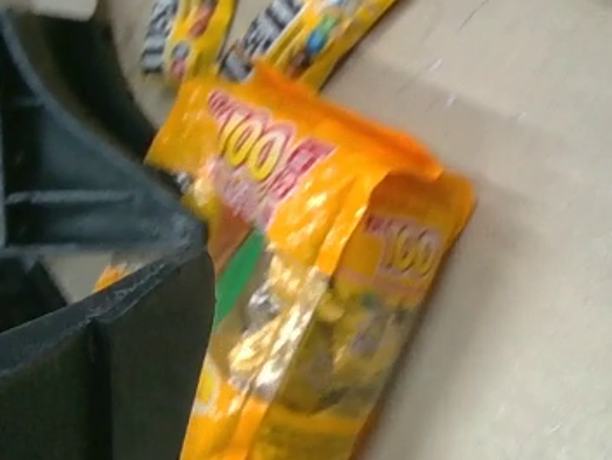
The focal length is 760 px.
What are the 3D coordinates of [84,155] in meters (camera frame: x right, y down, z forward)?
(-0.087, -0.030, 0.320)

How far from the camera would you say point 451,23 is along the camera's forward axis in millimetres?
328

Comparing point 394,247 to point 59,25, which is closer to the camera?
point 394,247

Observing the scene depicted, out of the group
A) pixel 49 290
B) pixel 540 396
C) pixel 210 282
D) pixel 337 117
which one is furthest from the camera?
pixel 49 290

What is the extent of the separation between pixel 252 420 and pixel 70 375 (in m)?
0.179

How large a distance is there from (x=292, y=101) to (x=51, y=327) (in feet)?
0.687

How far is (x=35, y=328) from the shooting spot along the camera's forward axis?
110 mm

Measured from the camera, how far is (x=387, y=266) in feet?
0.896

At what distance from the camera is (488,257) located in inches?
11.39

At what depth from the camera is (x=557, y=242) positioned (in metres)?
0.268

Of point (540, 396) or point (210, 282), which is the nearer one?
point (210, 282)

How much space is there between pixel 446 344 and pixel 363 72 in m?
0.142

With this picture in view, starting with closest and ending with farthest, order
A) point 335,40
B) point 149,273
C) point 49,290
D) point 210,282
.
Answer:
1. point 149,273
2. point 210,282
3. point 335,40
4. point 49,290

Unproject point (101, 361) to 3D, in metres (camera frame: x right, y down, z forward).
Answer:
(-0.026, 0.017, 0.108)

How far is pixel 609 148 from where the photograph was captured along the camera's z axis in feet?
0.852

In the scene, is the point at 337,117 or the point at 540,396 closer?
the point at 540,396

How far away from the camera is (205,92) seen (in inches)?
12.93

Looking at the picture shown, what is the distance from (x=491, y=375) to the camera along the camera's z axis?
0.279m

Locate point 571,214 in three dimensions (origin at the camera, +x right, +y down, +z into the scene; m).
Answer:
(0.098, -0.005, 0.266)

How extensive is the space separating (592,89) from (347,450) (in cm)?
16.9

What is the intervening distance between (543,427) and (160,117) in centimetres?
32.3

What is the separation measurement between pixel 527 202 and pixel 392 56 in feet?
0.360

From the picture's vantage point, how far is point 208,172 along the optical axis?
0.315m
